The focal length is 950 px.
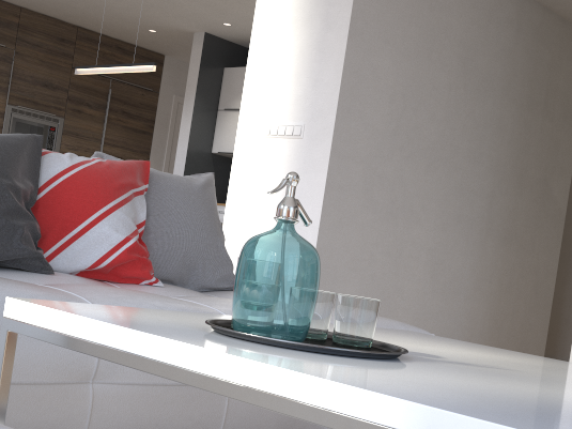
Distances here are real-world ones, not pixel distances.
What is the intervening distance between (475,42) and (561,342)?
3.10 metres

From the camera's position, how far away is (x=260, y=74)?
542cm

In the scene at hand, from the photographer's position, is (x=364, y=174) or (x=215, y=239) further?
(x=364, y=174)

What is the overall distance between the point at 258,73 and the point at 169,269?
2517 millimetres

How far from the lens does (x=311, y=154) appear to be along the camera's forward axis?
16.6ft

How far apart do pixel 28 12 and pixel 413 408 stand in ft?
28.4

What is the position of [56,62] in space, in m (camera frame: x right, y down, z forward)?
(-2.17, -1.43, 9.24)

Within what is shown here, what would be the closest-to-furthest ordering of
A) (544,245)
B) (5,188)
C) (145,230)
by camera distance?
1. (5,188)
2. (145,230)
3. (544,245)

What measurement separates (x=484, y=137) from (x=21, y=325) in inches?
187

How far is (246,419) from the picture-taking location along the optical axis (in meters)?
2.49

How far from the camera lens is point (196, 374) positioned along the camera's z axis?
4.02ft

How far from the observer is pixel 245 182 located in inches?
212

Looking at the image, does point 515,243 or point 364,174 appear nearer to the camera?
point 364,174

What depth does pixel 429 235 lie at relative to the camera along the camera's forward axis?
18.4 ft

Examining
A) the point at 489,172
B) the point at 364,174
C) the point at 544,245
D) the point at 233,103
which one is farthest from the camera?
the point at 233,103

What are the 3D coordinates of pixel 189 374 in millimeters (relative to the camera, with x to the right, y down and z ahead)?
(-125, 209, 1235)

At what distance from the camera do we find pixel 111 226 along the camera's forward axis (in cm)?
289

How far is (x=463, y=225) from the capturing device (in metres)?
5.86

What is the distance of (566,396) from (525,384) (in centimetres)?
9

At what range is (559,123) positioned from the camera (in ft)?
21.6

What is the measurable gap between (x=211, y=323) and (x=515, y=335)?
5.25m

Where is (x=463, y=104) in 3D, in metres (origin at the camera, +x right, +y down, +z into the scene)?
(1.08, -0.67, 5.76)

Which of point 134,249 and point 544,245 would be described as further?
point 544,245
